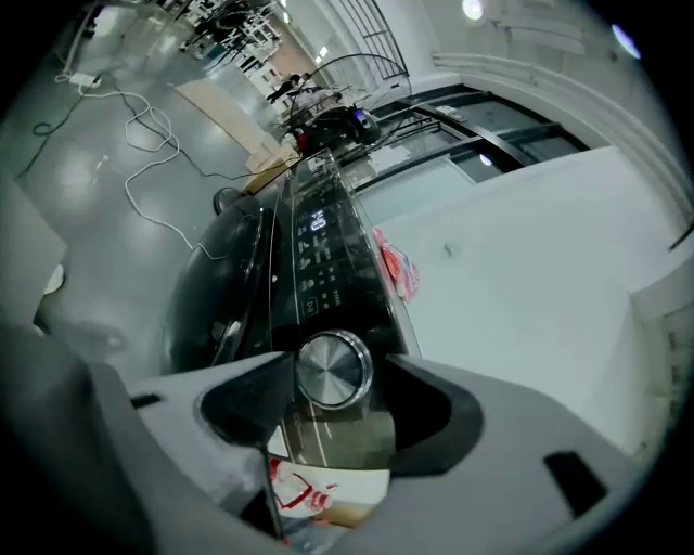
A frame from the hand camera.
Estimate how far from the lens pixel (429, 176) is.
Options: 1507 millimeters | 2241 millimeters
1507 millimeters
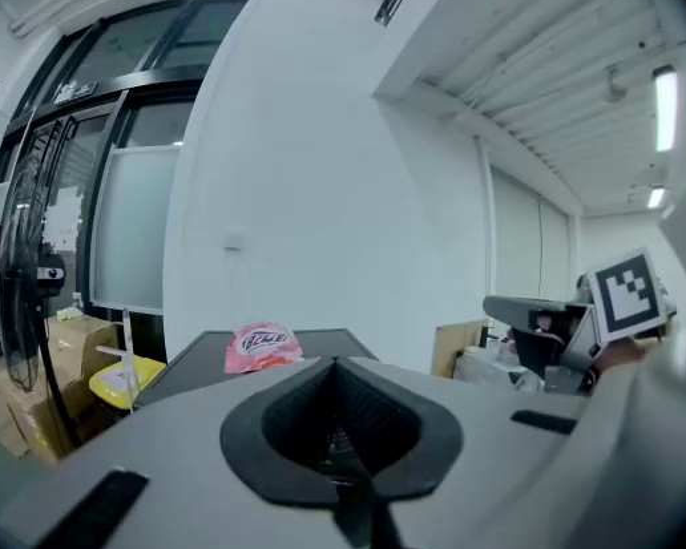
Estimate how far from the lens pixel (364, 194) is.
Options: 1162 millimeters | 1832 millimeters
1162 millimeters
